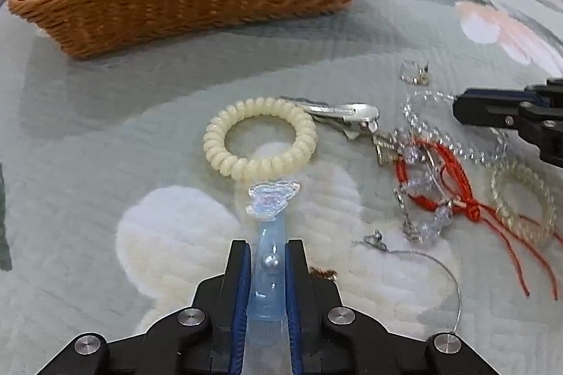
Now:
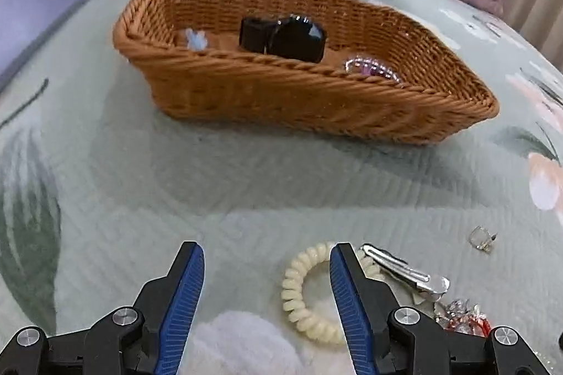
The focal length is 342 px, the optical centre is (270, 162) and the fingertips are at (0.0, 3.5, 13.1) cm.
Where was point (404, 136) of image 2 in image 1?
[306, 6]
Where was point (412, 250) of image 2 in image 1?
[333, 93]
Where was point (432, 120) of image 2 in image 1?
out of view
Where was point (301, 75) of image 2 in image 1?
out of view
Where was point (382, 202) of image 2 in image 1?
[293, 62]
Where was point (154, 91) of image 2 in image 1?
[60, 42]
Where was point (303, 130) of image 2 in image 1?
[204, 30]
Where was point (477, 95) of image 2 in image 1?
out of view
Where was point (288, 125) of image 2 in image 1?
[187, 29]
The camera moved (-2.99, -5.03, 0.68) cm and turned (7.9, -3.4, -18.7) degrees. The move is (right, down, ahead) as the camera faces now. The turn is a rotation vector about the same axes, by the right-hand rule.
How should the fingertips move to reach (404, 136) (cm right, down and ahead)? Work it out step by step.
Same point in image 1: (306, 6)
Lens distortion: too large to triangulate
Depth by eye ≈ 25.2 cm
Right of the camera ≈ 10.5 cm
Down from the camera ≈ -2.0 cm
From the fingertips = (right, down, depth) − fingertips = (10.5, -2.0, 25.2) − (0.0, 3.5, 13.1) = (10.5, -5.5, 12.1) cm
Between the fingers? no
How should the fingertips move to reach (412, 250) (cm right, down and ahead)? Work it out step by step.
Same point in image 1: (333, 93)
Lens distortion: too large to triangulate
Depth by eye ≈ 19.1 cm
Right of the camera ≈ 8.7 cm
Down from the camera ≈ 5.4 cm
From the fingertips = (right, down, depth) − fingertips = (8.7, 5.4, 19.1) − (0.0, 3.5, 13.1) = (8.7, 1.9, 6.0) cm
Between the fingers? no
